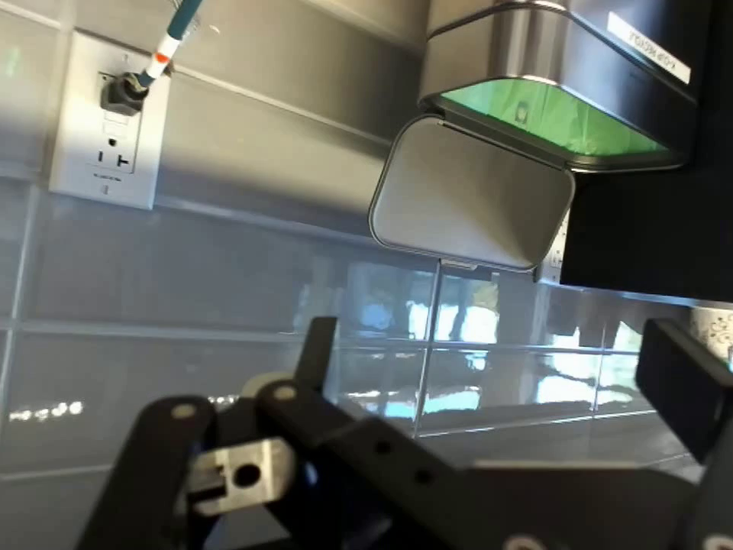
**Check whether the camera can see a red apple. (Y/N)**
N

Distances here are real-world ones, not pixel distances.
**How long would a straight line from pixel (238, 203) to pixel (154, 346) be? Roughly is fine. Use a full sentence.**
The segment joining pixel (238, 203) and pixel (154, 346) has a length of 14cm.

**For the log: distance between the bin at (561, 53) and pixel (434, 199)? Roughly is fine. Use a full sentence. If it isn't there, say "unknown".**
distance from the bin at (561, 53) to pixel (434, 199) is roughly 16cm

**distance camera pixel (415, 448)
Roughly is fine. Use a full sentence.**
Along the camera's viewing axis, pixel (415, 448) is 9cm out.

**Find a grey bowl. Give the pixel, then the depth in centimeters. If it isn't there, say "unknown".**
unknown

